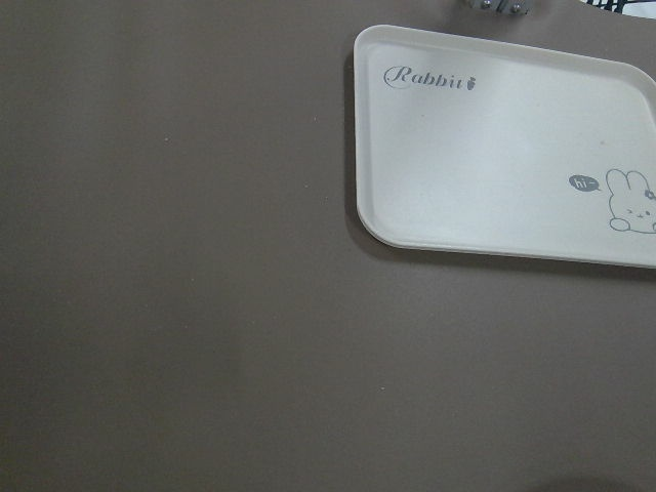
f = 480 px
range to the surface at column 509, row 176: 15.5 in
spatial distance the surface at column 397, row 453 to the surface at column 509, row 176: 9.3 in
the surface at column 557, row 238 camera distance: 14.7 in
